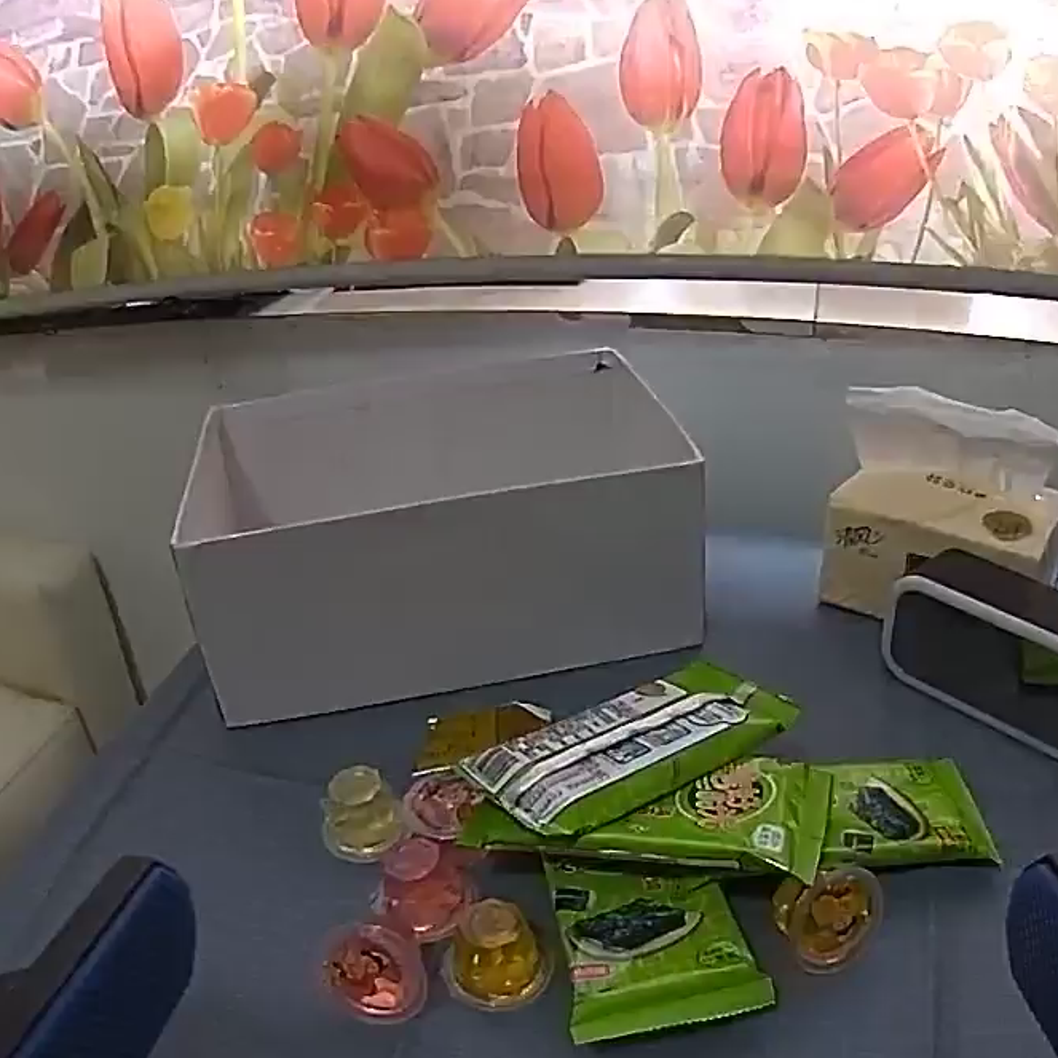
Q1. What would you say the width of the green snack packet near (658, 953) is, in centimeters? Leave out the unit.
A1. 6.9

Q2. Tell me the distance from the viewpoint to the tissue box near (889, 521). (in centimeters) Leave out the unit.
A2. 55.2

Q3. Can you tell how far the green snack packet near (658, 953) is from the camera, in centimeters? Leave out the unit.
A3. 36.8

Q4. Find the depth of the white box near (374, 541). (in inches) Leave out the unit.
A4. 19.5

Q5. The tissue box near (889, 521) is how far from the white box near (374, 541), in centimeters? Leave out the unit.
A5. 29.0

